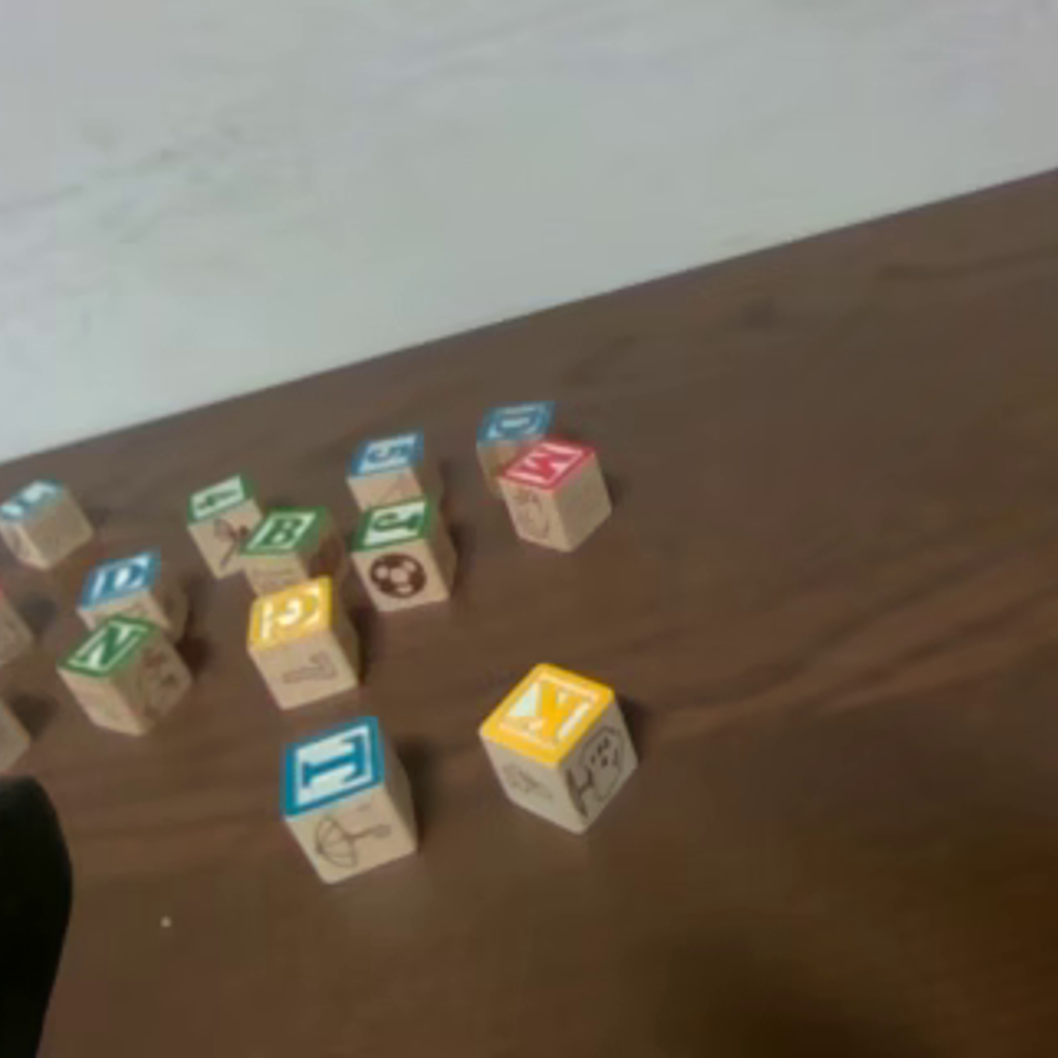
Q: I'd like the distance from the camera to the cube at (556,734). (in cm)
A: approximately 29.4 cm
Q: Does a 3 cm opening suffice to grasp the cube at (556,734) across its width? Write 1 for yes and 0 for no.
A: 0
